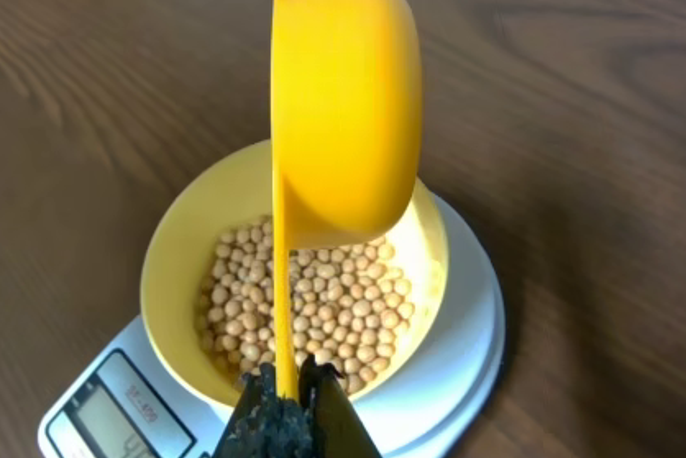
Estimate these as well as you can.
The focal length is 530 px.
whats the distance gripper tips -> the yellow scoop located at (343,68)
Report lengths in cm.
6.7
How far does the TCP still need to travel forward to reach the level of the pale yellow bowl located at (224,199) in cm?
15.2
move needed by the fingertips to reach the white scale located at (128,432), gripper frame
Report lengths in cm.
left: 6.9, down: 12.0, forward: 11.4
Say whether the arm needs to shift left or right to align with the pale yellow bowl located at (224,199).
left
